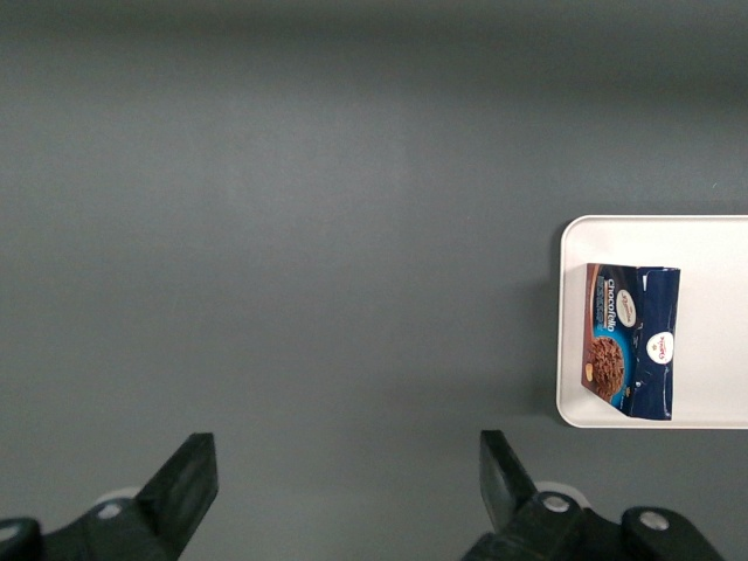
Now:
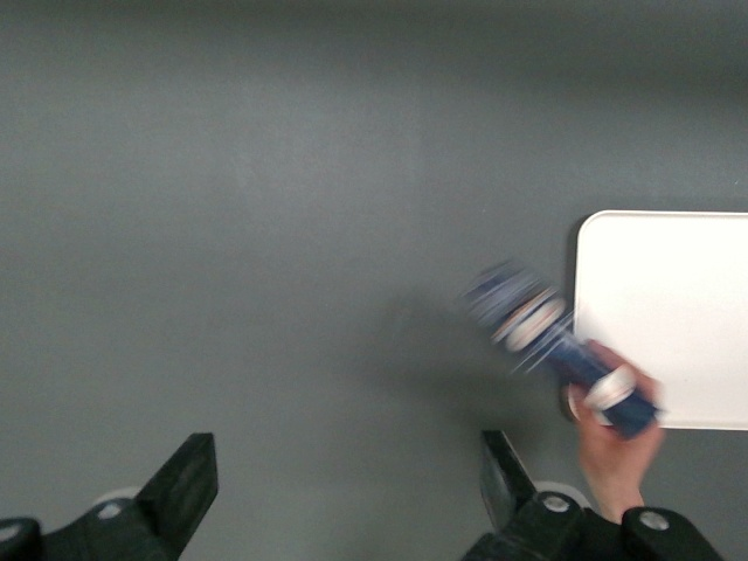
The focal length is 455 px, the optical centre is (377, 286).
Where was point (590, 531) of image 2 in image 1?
on the gripper
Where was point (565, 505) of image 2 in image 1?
on the gripper
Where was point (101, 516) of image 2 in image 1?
on the gripper
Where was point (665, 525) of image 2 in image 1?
on the gripper
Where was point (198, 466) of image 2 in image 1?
on the gripper
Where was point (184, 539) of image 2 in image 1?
on the gripper
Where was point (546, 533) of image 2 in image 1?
on the gripper
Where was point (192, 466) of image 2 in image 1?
on the gripper
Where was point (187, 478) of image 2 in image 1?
on the gripper
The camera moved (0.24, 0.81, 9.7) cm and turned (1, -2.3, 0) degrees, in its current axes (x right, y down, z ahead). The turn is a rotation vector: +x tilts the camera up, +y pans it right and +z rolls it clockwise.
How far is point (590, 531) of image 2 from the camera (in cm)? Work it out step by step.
Match in image 1: it moves with the camera, so can't triangulate
Depth ≈ 9.8 cm
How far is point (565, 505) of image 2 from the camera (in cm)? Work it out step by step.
Match in image 1: it moves with the camera, so can't triangulate
Depth ≈ 10.0 cm
